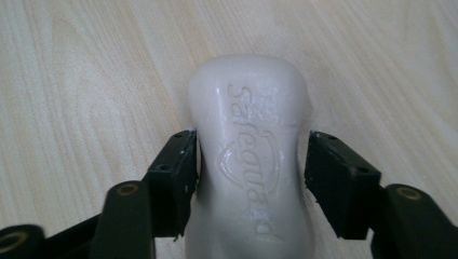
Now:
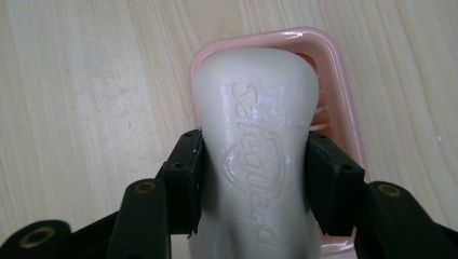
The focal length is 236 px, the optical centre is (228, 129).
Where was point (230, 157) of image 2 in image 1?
moved
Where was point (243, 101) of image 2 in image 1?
moved
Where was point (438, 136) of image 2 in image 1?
out of view
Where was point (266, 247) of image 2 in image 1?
moved
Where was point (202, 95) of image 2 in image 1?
moved
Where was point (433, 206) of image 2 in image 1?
out of view
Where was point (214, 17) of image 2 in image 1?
out of view
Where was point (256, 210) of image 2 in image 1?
moved
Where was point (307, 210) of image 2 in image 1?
on the gripper
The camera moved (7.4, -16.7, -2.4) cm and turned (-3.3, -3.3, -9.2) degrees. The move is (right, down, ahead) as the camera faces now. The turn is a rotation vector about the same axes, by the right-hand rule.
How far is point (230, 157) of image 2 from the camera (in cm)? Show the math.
Same point in image 1: it moved, so can't triangulate
Depth by eye ~ 7.2 cm
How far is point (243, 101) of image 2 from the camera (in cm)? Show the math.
Same point in image 1: it moved, so can't triangulate
Depth by eye ~ 7.2 cm
